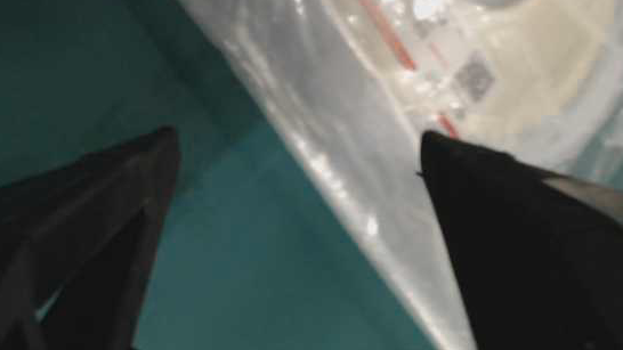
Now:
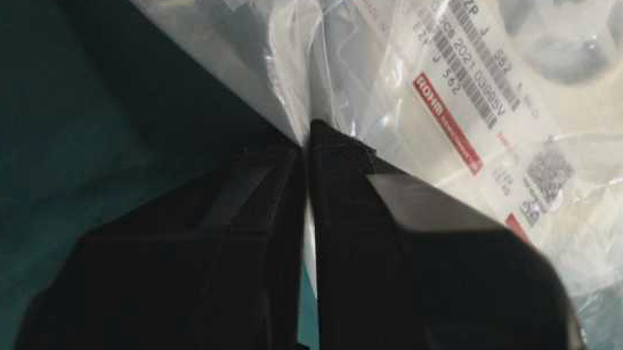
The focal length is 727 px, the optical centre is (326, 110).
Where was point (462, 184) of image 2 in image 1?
[404, 100]
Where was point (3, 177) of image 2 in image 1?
[50, 65]
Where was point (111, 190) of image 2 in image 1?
[128, 83]
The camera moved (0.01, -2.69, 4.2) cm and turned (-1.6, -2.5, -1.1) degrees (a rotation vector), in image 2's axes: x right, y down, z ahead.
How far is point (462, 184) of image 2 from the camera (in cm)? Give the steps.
Same point in image 1: (404, 100)
Lens distortion: small
Corrected for the turn = (404, 100) rotated by (1.6, 2.5, 1.1) degrees = (437, 81)
Disparity in y = 81 - 184 = -103 px
Pixels from centre = 81 - 110 = -29 px
Depth = (focal length * move down - pixels from centre * move ahead) / disparity = (727 * (-2.69) - (-29) * 4.2) / (-103) = (-1955.63 - (-121.8)) / (-103) = -1833.83 / (-103) = 17.8 cm
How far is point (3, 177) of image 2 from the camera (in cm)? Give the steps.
Same point in image 1: (50, 65)
Lens distortion: small
Corrected for the turn = (50, 65) rotated by (1.6, 2.5, 1.1) degrees = (86, 41)
Disparity in y = 41 - 177 = -136 px
Pixels from centre = 41 - 110 = -69 px
Depth = (focal length * move down - pixels from centre * move ahead) / disparity = (727 * (-2.69) - (-69) * 4.2) / (-136) = (-1955.63 - (-289.8)) / (-136) = -1665.83 / (-136) = 12.2 cm
